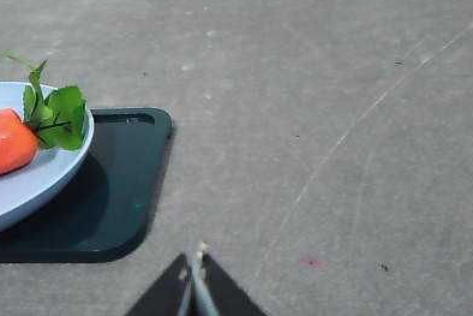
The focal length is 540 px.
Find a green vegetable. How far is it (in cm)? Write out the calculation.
Location: (54, 115)
Edge pixels: (24, 105), (78, 88)
Size in pixels = √((78 − 24)² + (105 − 88)²) = 57 px
True size ≈ 3.9 cm
Depth = focal length × true size / size in pixels = 540 × 3.9 / 57 = 36.9 cm
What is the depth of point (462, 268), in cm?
27.8
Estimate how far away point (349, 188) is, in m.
0.34
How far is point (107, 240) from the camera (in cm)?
30.9
